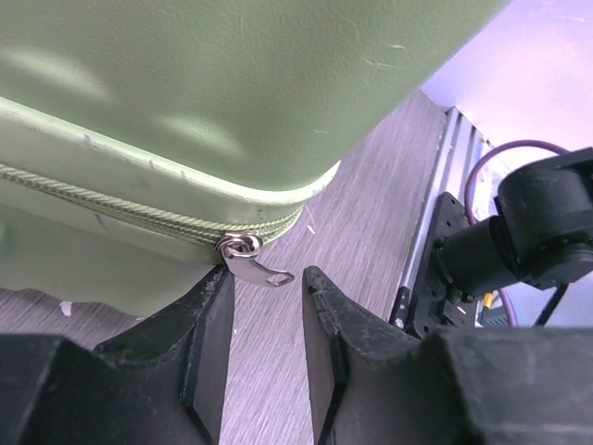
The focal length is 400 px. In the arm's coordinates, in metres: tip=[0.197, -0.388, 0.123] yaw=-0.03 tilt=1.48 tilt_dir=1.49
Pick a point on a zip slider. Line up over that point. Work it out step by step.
Zip slider: pixel (239, 247)
Where the gripper would land: (266, 272)
Error right in the image ≈ -0.021 m
Error up in the image ≈ -0.005 m, after correcting for the viewing angle (in raw pixels, the point is above the landing spot)
Image right, in the arm's axes = (cos(yaw), sin(yaw)) = (cos(-0.03), sin(-0.03)) = (1.000, -0.030)
Image up, in the arm's axes = (-sin(yaw), cos(yaw)) = (0.030, 1.000)
Move = error right · image right + error up · image up = -0.021 · (1.000, -0.030) + (-0.005) · (0.030, 1.000) = (-0.021, -0.004) m
Target = tip + move = (0.197, -0.388) + (-0.021, -0.004) = (0.176, -0.392) m
Length of the move = √((-0.021)² + (-0.004)²) = 0.021 m
Already lined up (within 0.02 m)? 0.021 ≥ 0.02, so no
